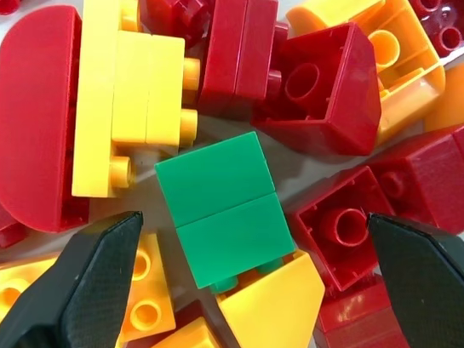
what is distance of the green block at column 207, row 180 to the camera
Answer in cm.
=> Maybe 10cm.
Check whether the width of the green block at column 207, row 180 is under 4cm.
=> yes
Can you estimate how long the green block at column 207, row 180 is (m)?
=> That's around 0.03m.
